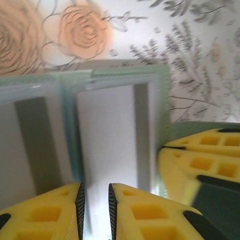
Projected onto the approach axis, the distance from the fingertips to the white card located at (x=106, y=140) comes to 2.0 cm.
